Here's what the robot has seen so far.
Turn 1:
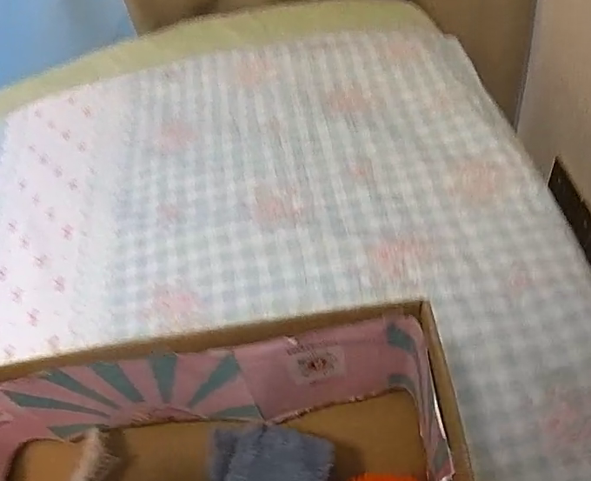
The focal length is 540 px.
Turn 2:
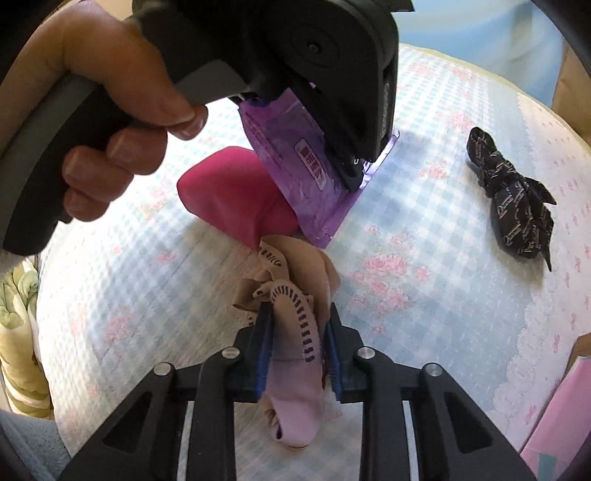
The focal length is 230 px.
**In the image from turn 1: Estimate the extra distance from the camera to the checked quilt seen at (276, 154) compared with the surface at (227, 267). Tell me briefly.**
Looks like 6.9 centimetres.

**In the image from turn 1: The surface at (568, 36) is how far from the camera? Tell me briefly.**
It's roughly 56.7 centimetres from the lens.

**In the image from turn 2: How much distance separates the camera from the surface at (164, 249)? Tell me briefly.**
The surface at (164, 249) sits about 18.7 centimetres away.

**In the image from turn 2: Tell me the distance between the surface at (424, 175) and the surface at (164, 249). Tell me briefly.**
They're about 24.0 centimetres apart.

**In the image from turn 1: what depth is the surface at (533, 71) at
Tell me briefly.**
The camera is 68.9 centimetres from the surface at (533, 71).

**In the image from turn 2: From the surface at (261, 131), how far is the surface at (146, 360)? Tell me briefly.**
Estimated: 18.7 centimetres.

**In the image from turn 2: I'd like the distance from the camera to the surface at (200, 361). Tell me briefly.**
The camera is 13.6 centimetres from the surface at (200, 361).

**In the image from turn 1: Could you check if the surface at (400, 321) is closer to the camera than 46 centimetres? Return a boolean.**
true

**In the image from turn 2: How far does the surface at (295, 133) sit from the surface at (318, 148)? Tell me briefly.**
Roughly 1.8 centimetres in a straight line.

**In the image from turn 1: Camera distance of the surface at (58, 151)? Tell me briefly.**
Depth: 54.4 centimetres.

